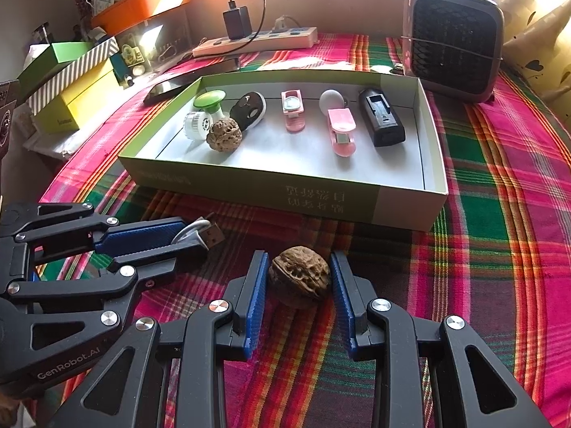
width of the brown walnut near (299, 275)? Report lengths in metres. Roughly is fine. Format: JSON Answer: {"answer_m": 0.03}
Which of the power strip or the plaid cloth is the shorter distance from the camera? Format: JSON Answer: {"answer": "plaid cloth"}
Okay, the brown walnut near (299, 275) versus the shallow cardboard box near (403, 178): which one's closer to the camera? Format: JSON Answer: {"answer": "brown walnut"}
